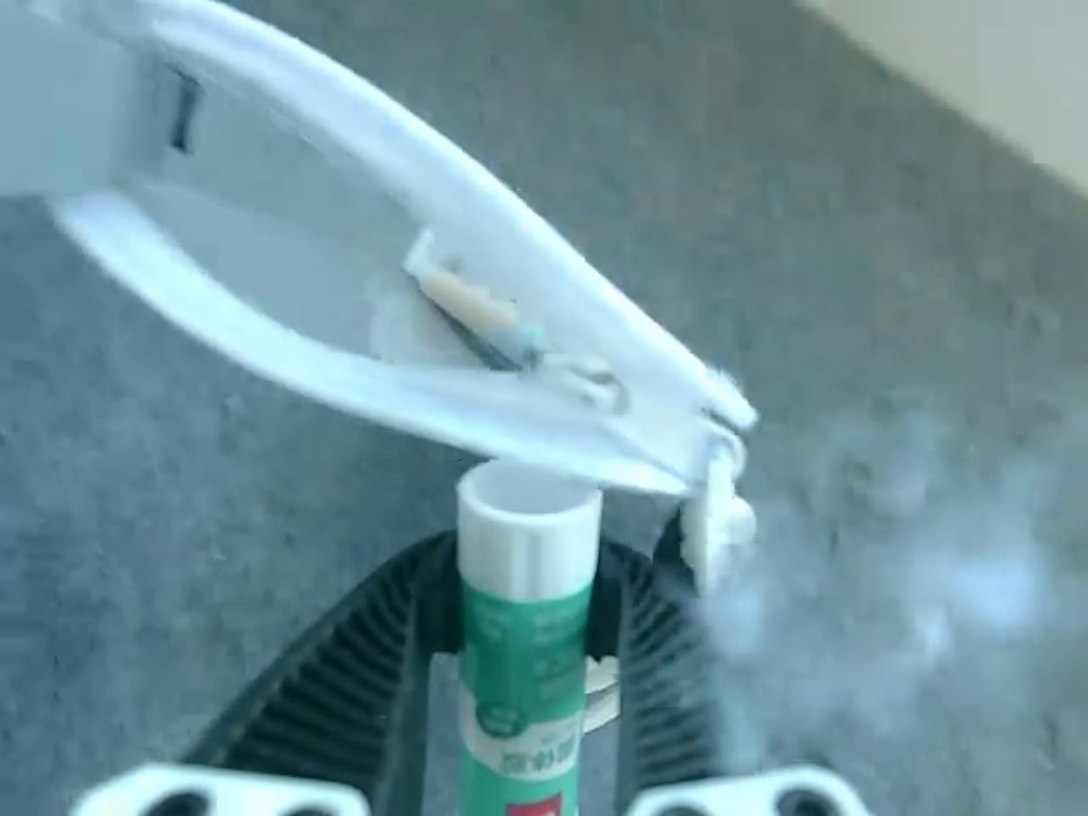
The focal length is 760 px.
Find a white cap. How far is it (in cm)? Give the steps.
Position in the image: (527, 519)
Opposite edges: (459, 531), (599, 531)
Size in the image = 599 - 459 = 140 px
Physical size: about 2.1 cm
Distance = focal length * physical size / size in the image = 760 * 2.1 / 140 = 11.4 cm
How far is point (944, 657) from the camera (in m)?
0.27
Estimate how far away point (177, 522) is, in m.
0.27
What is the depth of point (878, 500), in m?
0.30
